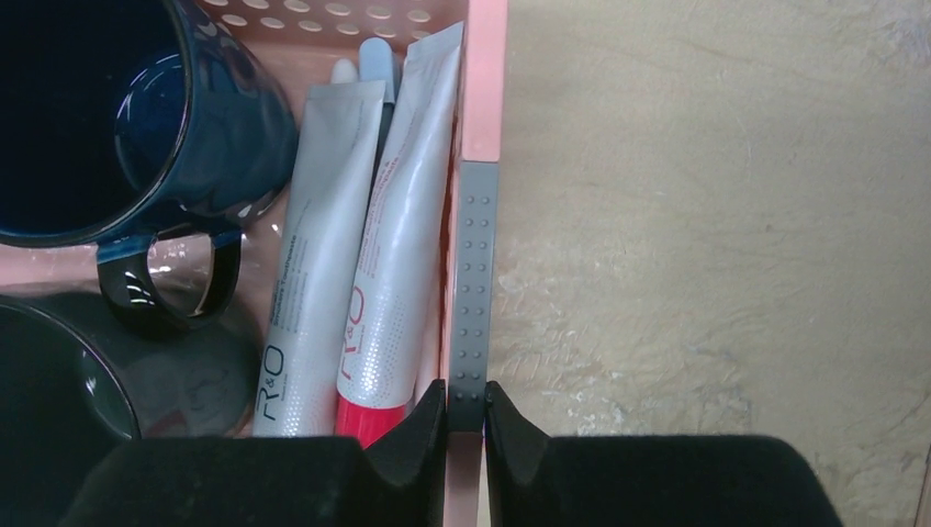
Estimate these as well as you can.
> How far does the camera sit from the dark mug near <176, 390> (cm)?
14.7 centimetres
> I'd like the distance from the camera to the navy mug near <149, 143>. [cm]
19.2 centimetres
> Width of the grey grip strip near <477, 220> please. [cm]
1.1 centimetres
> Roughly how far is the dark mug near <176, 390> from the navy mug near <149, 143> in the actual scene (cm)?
10.7 centimetres
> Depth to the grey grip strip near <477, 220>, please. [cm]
13.4 centimetres
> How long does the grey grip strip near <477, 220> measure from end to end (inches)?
3.0 inches
